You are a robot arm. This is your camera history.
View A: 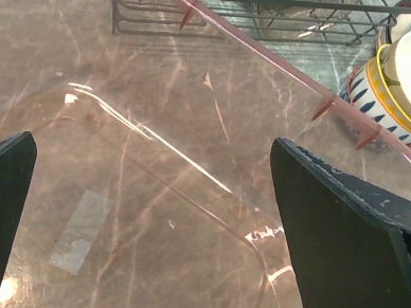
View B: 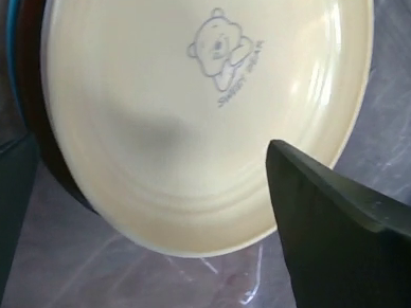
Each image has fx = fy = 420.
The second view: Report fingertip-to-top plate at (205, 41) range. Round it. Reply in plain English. Distance is 8 centimeters.
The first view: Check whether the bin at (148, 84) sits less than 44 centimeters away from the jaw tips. Yes.
